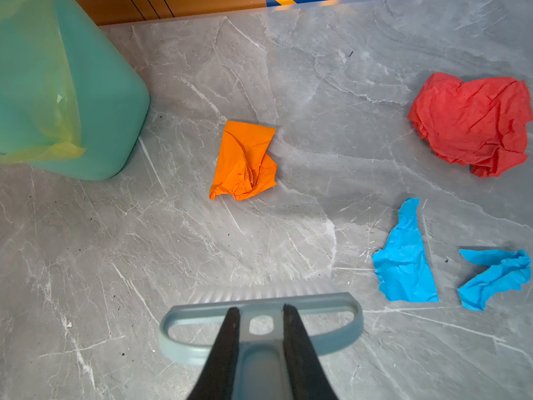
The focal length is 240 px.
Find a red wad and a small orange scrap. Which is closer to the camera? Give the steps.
Red wad: at (472, 123), depth ≈ 26.3 cm
Small orange scrap: at (244, 161), depth ≈ 30.5 cm
Depths: 26.3 < 30.5
Closer: red wad
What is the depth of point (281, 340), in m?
0.075
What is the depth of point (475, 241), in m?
0.242
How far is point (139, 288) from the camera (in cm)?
31.2
